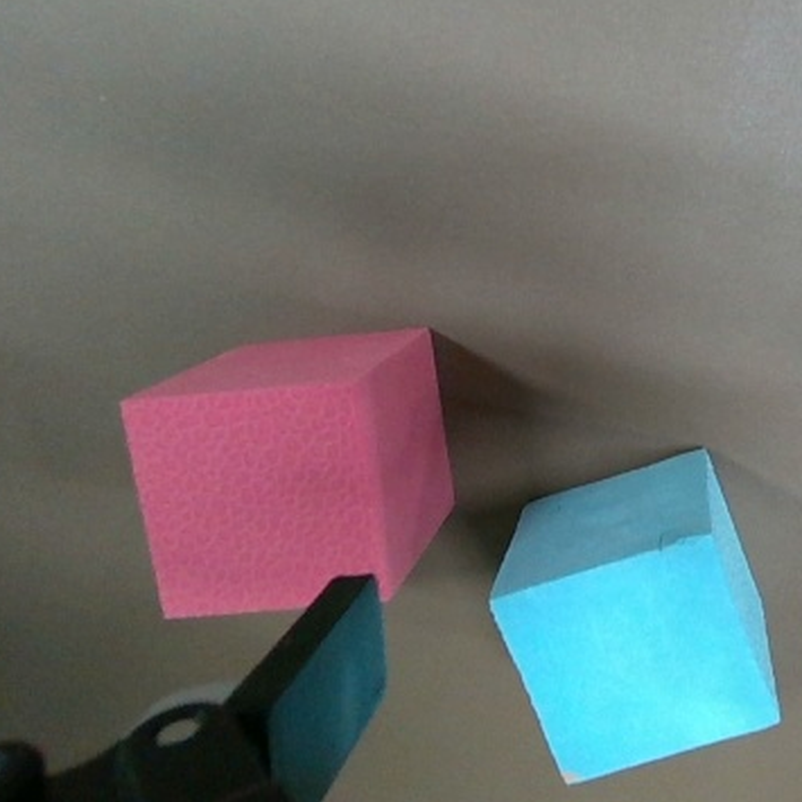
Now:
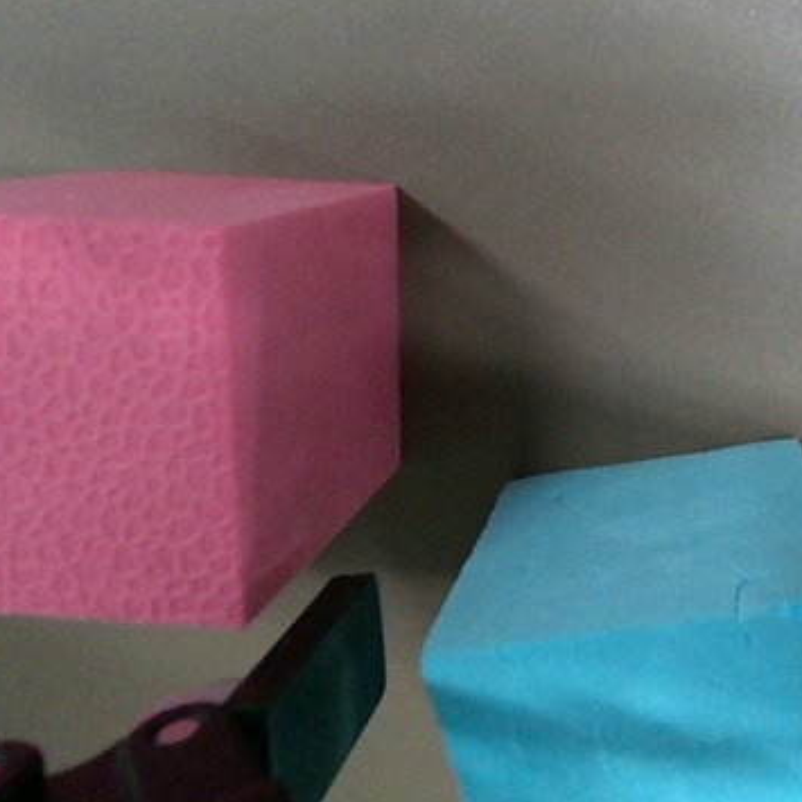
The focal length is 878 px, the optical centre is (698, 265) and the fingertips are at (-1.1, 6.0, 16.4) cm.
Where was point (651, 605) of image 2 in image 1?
[615, 554]
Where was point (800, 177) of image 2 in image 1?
[680, 286]
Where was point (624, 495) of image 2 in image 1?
[599, 499]
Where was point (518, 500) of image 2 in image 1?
[534, 512]
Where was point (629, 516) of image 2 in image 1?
[601, 509]
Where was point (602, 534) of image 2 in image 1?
[585, 522]
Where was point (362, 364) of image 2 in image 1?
[427, 441]
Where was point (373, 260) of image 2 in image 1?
[423, 377]
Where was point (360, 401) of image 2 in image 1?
[429, 462]
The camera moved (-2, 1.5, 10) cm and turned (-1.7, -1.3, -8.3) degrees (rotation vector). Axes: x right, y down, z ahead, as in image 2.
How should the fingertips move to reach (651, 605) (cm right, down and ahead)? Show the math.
Match in image 1: (615, 554)
Lens distortion: small
With the camera's turn undone = (615, 554) rotated by (1.7, 1.3, 8.3) degrees = (597, 511)
Parallax in y = 511 - 605 = -94 px
Pixels from centre = 511 - 265 = 246 px
Depth = (focal length * move down - pixels from centre * move ahead) / parallax = (878 * 1.5 - 246 * 10) / (-94) = (1317 - 2460) / (-94) = -1143 / (-94) = 12.2 cm
Right of the camera = (x - centre x) * depth / focal length = (651 - 698) * 12.2 / 878 = -0.7 cm
Down from the camera = (y - centre y) * depth / focal length = (605 - 265) * 12.2 / 878 = 4.7 cm
From the fingertips = (right, down, depth) - fingertips = (-0.7, 4.7, 12.2) - (-1.1, 6.0, 16.4) = (0.4, -1.3, -4.2) cm
Would the fingertips close on that exact spot? maybe
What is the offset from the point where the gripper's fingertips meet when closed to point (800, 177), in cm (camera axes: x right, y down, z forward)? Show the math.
Match in image 1: (680, 286)
Lens distortion: small
With the camera's turn undone = (680, 286) rotated by (1.7, 1.3, 8.3) degrees = (699, 259)
Parallax in x = 699 - 800 = -101 px
Pixels from centre = 699 - 698 = 1 px
Depth = (focal length * move right - pixels from centre * move ahead) / parallax = (878 * (-2) - 1 * 10) / (-101) = (-1756 - 10) / (-101) = -1766 / (-101) = 17.5 cm
Right of the camera = (x - centre x) * depth / focal length = (800 - 698) * 17.5 / 878 = 2.0 cm
Down from the camera = (y - centre y) * depth / focal length = (177 - 265) * 17.5 / 878 = -1.8 cm
From the fingertips = (right, down, depth) - fingertips = (2.0, -1.8, 17.5) - (-1.1, 6.0, 16.4) = (3.1, -7.8, 1.1) cm
Would the fingertips close on that exact spot? no
